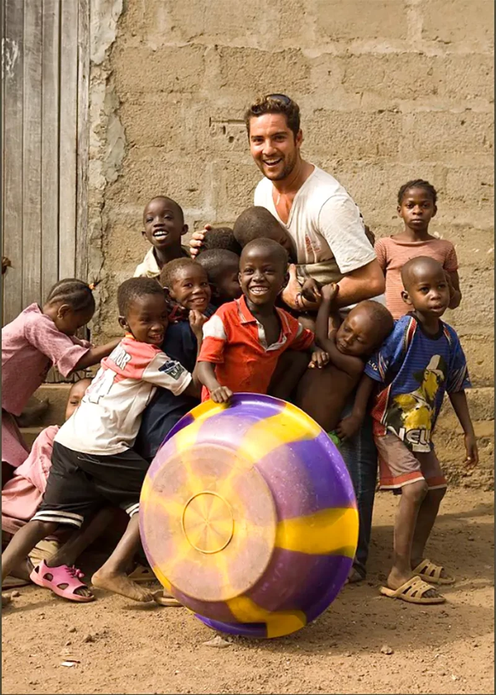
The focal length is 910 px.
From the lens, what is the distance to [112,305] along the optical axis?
18.5ft

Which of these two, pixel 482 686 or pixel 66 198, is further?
pixel 66 198

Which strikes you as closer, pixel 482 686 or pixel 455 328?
pixel 482 686

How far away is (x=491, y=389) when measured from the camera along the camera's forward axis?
5.68m

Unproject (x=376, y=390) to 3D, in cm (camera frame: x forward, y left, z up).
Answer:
(412, -58, -20)

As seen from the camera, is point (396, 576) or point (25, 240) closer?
point (396, 576)

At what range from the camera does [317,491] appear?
3.14 metres

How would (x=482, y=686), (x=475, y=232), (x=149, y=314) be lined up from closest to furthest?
1. (x=482, y=686)
2. (x=149, y=314)
3. (x=475, y=232)

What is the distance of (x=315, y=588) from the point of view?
3184mm

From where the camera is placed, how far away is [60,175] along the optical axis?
18.7 feet

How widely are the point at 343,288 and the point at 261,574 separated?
4.54 feet

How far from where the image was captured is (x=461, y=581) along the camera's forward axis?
414 centimetres

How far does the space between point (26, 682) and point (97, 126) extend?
3.55 metres

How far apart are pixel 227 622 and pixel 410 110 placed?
3597mm

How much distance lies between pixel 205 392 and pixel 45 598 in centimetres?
112

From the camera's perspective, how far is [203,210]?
18.4 ft

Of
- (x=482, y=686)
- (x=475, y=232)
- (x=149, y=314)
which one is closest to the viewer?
(x=482, y=686)

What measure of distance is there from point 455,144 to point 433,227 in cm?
53

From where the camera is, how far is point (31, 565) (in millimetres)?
4023

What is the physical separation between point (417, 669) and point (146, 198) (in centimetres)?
338

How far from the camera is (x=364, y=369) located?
4020 mm

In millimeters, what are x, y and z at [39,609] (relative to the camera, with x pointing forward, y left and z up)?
(3721, 850, -1069)

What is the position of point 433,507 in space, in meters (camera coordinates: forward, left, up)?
(4.22, -0.86, -0.74)
